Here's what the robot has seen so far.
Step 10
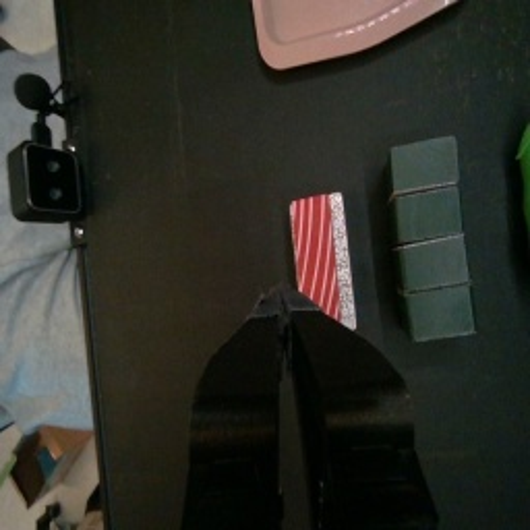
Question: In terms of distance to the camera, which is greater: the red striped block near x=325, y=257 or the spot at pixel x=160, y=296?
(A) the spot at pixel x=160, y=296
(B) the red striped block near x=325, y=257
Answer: (A)

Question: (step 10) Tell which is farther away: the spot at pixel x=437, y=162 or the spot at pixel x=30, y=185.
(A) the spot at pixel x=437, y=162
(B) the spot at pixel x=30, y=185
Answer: (B)

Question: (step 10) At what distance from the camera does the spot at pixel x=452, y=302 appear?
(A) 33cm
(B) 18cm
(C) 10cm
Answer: (B)

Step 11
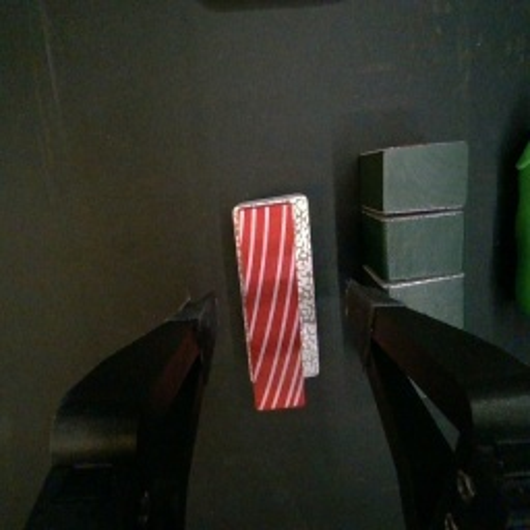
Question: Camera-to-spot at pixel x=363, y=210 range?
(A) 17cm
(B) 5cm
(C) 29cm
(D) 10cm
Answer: (A)

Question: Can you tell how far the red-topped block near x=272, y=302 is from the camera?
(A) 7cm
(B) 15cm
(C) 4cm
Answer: (B)

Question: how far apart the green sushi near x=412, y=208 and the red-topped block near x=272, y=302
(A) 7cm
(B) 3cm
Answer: (A)

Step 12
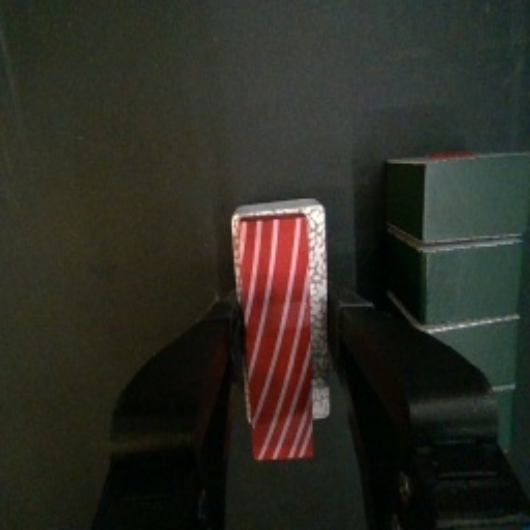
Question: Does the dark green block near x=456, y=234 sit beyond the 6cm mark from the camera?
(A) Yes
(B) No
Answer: (A)

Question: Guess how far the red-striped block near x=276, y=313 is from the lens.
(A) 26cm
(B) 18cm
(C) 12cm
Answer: (C)

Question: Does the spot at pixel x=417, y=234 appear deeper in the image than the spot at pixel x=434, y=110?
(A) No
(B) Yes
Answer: (A)

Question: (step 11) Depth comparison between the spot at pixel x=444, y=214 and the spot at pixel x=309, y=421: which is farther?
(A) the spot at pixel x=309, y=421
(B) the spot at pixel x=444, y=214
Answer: (A)

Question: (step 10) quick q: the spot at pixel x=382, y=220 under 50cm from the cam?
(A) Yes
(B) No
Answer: (A)

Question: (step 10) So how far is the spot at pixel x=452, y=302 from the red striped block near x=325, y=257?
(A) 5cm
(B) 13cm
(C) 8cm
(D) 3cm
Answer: (C)

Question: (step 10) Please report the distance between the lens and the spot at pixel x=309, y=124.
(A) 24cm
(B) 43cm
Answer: (A)

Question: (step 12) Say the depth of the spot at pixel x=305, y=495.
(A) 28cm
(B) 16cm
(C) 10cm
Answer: (B)

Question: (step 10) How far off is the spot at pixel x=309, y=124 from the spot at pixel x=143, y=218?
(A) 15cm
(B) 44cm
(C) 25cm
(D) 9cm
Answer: (A)

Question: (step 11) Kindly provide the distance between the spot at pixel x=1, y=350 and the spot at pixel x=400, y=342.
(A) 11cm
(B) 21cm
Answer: (B)

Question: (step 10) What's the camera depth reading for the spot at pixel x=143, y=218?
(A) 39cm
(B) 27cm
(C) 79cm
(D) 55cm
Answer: (B)

